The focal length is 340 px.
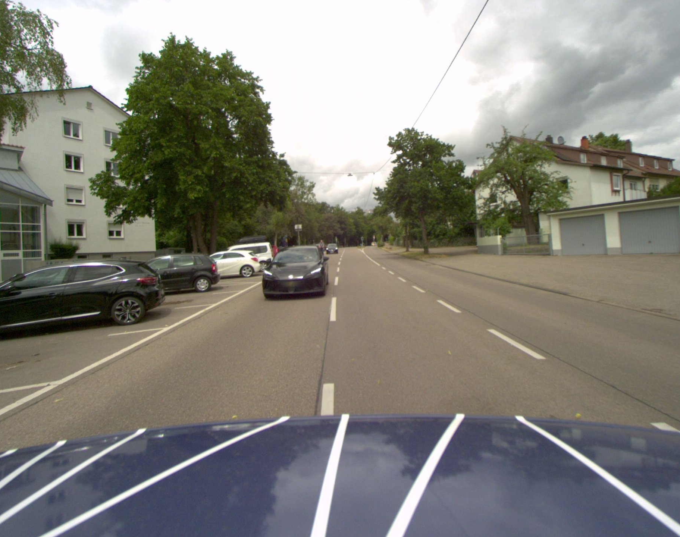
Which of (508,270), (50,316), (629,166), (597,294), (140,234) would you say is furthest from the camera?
(629,166)

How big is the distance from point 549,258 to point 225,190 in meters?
21.2

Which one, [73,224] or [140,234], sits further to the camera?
[140,234]

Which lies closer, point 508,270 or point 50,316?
point 50,316

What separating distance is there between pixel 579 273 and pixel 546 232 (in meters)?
19.8

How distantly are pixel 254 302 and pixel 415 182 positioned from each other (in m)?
18.0

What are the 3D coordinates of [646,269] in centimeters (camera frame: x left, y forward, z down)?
(-1097, 1193, 2)

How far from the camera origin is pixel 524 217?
2647 centimetres

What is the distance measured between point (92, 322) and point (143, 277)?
1.27 meters

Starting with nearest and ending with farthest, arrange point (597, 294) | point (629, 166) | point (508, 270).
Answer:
point (597, 294)
point (508, 270)
point (629, 166)

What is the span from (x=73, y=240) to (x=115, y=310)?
25.0m

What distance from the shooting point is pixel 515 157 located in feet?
88.8

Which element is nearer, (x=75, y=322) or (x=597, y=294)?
(x=75, y=322)

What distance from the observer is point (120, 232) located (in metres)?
31.5

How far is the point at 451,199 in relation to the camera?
2442 centimetres

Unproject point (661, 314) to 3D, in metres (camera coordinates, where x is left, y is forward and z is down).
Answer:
(-6.45, 6.75, 0.90)

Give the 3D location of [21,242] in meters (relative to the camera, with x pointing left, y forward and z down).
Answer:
(18.10, 19.65, -1.52)

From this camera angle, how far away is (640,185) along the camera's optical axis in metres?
33.6

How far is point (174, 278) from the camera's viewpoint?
12023 mm

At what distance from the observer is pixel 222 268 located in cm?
1716

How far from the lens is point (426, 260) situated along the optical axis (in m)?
25.5

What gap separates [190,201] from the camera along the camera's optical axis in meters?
19.9

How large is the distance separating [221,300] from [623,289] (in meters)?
11.7
